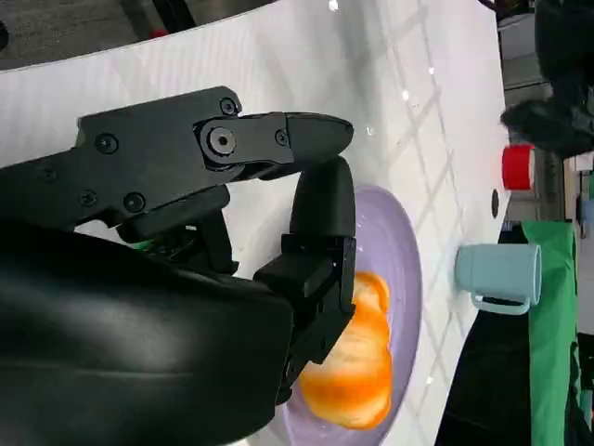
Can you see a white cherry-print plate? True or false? false
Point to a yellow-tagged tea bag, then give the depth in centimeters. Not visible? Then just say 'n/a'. n/a
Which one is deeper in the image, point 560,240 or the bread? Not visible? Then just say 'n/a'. point 560,240
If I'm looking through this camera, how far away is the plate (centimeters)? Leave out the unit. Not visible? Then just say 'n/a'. 37.8
